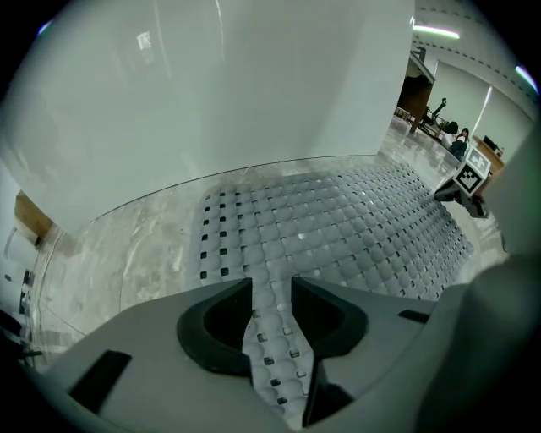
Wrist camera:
From the viewpoint of this photo, point column 358, row 111 is 0.221 m away.
Point column 257, row 118 lies at roughly 0.206 m from the camera.
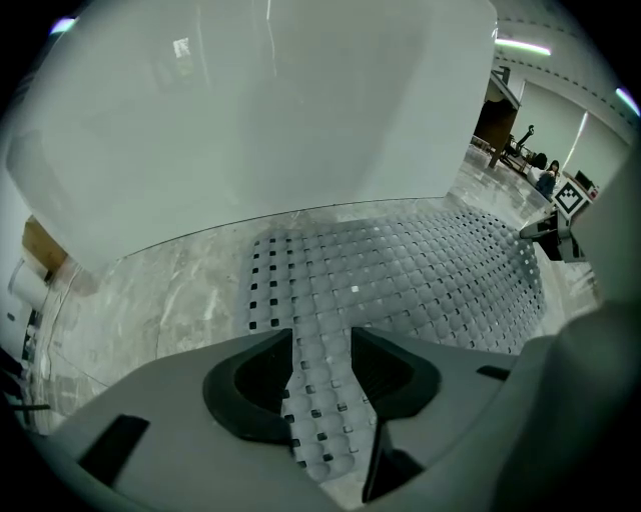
From the viewpoint of this photo, point column 192, row 231 is 0.281 m away.
Point column 359, row 195 lies at roughly 0.320 m from the camera.
